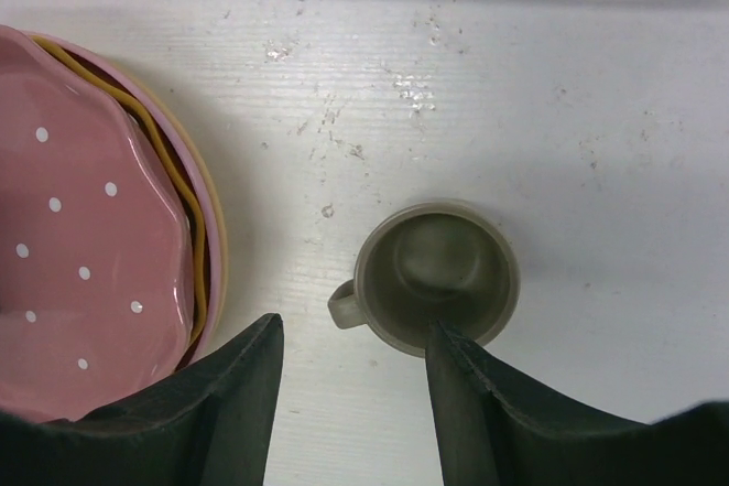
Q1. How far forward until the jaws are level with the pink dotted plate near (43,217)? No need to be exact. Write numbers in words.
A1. seven centimetres

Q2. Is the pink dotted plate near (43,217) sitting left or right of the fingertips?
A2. left

